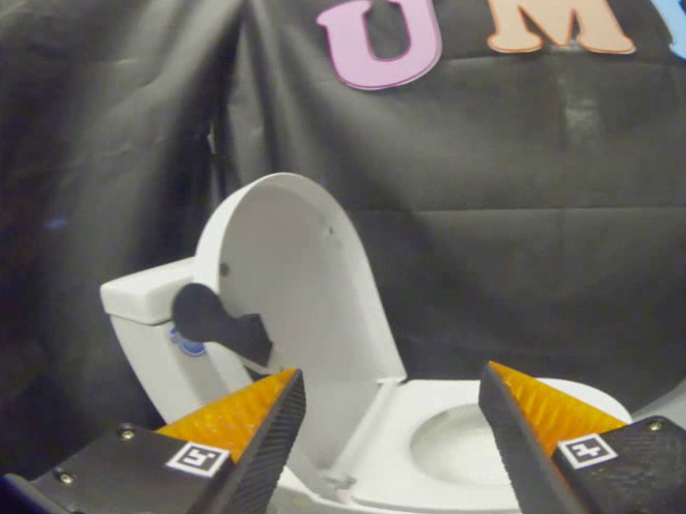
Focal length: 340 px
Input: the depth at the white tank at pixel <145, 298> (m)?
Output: It's about 0.259 m away.
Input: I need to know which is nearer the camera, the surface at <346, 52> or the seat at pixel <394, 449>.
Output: Pretty sure it's the seat at pixel <394, 449>.
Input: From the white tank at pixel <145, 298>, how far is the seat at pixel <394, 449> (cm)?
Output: It comes to 38.7 cm.
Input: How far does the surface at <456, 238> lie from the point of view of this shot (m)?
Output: Roughly 0.692 m.
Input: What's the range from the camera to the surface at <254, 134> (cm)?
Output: Depth: 78.9 cm.
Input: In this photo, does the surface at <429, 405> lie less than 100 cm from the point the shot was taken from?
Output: yes
